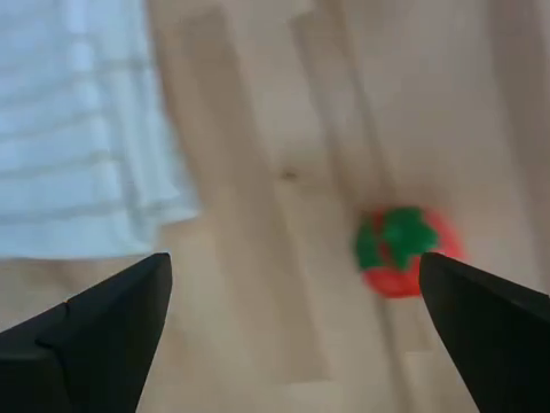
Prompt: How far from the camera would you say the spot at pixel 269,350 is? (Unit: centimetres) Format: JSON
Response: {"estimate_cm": 22.5}

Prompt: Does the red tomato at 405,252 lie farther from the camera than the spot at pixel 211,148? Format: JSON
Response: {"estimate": false}

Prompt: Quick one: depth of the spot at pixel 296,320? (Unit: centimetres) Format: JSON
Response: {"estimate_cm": 21.6}

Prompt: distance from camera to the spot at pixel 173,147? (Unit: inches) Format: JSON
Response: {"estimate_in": 7.9}

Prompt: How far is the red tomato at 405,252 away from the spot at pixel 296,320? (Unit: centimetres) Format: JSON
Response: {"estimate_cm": 8.7}

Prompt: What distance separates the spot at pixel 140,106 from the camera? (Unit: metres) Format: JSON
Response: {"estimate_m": 0.188}

